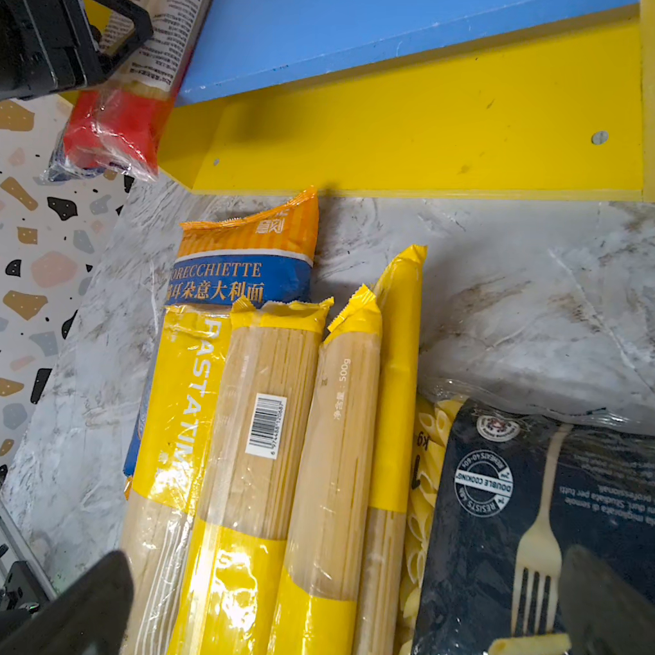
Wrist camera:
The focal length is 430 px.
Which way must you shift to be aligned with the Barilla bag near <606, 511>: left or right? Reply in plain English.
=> The Barilla bag near <606, 511> lies to the gripper's right.
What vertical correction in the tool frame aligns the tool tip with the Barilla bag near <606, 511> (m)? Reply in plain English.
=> The gripper's vertical error to the Barilla bag near <606, 511>, expressed in its own frame, is 0.061m down.
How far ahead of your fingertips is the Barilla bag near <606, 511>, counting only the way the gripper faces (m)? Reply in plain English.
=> The fingertips would draw even with the Barilla bag near <606, 511> after a forward move of 0.067m.
